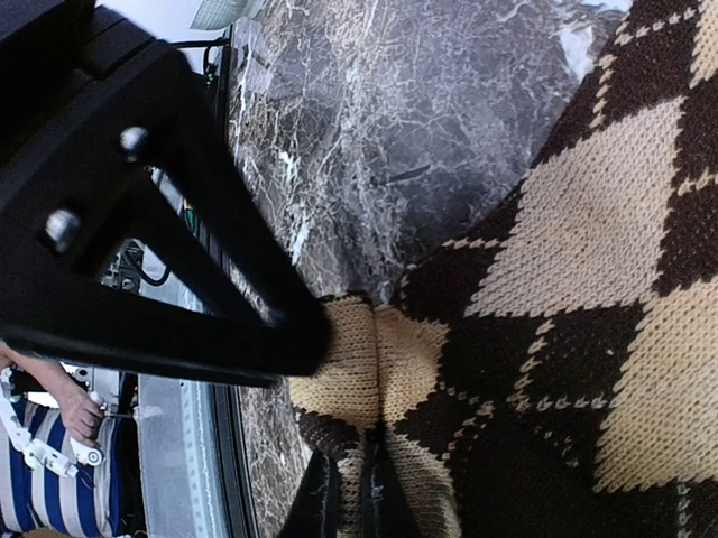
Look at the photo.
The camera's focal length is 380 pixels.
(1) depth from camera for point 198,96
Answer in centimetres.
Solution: Point 198,96 sits about 7.0 centimetres away.
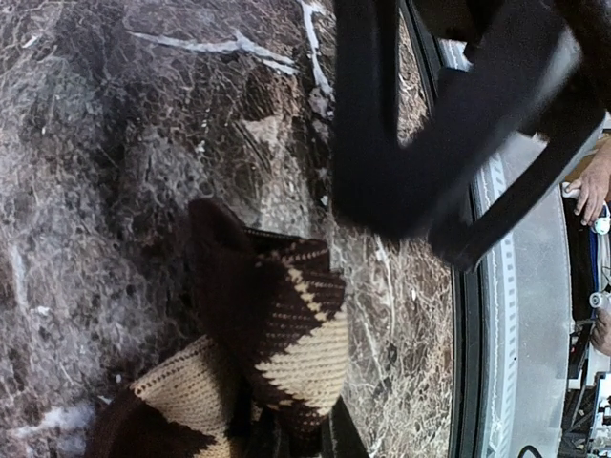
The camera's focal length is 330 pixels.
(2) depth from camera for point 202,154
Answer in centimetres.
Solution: Point 202,154 sits about 10.3 centimetres away.
